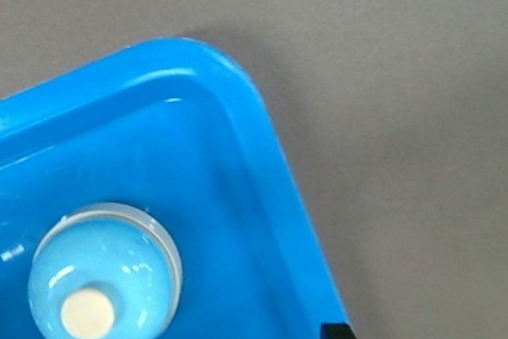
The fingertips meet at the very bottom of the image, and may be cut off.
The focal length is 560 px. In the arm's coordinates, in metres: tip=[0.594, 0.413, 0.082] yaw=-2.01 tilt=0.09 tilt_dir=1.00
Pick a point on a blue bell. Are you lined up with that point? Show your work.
Blue bell: at (97, 281)
Where the gripper would land: (178, 255)
Error right in the image ≈ -0.028 m
Error up in the image ≈ -0.002 m
Image right, in the arm's axes = (cos(yaw), sin(yaw)) = (cos(-2.01), sin(-2.01)) = (-0.425, -0.905)
Image up, in the arm's axes = (-sin(yaw), cos(yaw)) = (0.905, -0.425)
Move = error right * image right + error up * image up = -0.028 * (-0.425, -0.905) + (-0.002) * (0.905, -0.425) = (0.010, 0.026) m
Target = tip + move = (0.594, 0.413) + (0.010, 0.026) = (0.604, 0.439) m
Distance to move = sqrt(0.010^2 + 0.026^2) = 0.028 m
Lined up (within 0.02 m)? 0.028 >= 0.02, so no
